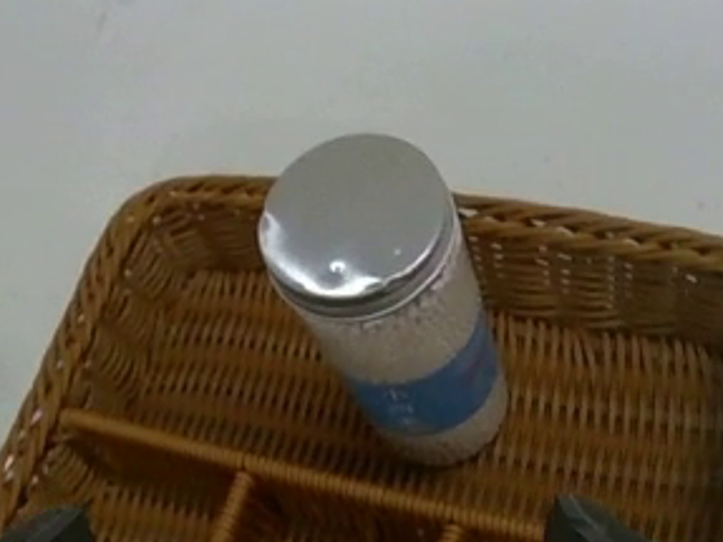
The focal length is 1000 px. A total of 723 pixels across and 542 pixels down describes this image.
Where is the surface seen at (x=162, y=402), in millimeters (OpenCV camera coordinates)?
(-92, 61, 455)

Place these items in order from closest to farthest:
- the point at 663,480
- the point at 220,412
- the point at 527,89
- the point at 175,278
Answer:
the point at 663,480, the point at 220,412, the point at 175,278, the point at 527,89

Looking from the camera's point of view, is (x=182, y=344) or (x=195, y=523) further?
(x=182, y=344)

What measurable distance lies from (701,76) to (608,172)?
2.74 inches

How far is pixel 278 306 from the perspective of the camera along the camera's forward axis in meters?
0.467

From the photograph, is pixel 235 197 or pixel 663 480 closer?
pixel 663 480

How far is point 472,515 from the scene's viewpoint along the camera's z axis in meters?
0.337

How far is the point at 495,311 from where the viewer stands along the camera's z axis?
437mm

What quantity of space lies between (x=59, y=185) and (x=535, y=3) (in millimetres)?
276

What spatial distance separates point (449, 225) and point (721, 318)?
15.2cm

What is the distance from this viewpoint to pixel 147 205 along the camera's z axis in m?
0.451

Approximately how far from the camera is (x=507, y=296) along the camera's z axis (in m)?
0.428

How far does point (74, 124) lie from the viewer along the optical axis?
579mm

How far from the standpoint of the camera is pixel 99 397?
17.11 inches

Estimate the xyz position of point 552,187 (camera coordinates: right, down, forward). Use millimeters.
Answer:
(91, -38, 480)

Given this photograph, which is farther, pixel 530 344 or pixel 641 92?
pixel 641 92

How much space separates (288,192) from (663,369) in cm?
18.5

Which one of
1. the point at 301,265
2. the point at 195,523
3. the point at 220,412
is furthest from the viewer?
the point at 220,412

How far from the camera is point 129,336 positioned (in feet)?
1.479

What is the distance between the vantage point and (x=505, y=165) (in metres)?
0.493

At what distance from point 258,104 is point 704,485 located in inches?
12.21

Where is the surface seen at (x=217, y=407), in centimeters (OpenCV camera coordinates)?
(-6.5, 6.2, 44.8)
